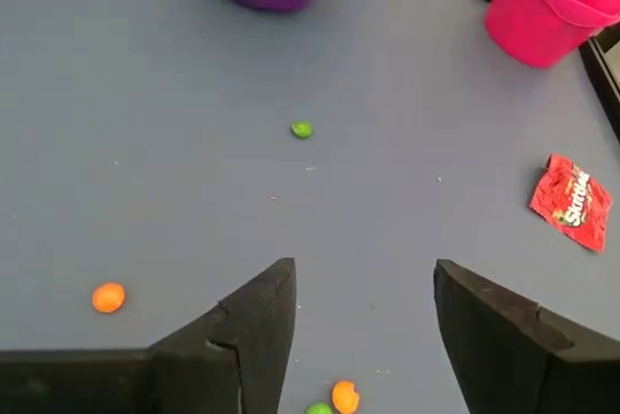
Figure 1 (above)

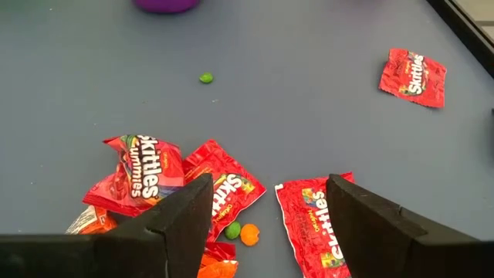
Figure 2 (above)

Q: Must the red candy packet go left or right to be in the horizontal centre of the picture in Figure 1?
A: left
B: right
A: A
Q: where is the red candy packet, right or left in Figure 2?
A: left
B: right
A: B
